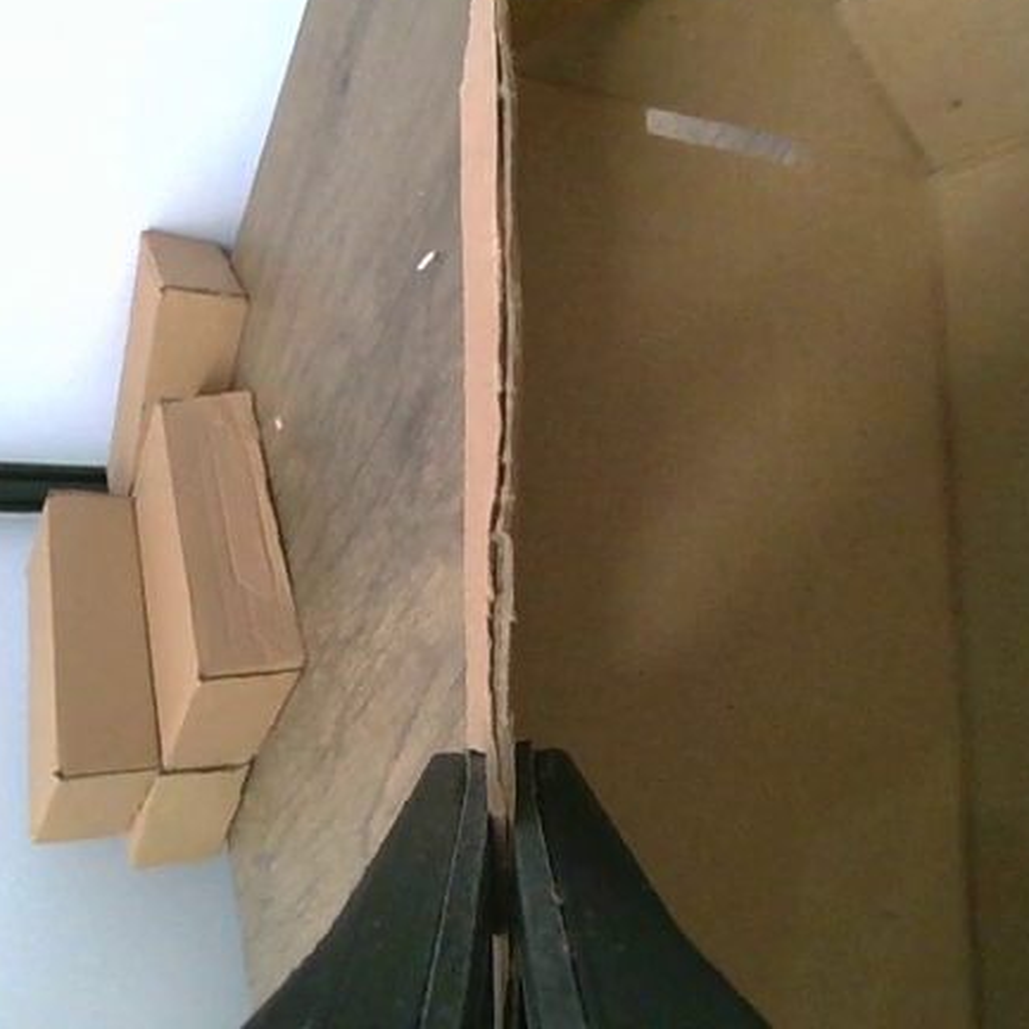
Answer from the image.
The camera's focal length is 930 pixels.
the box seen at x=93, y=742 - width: 6.8 cm
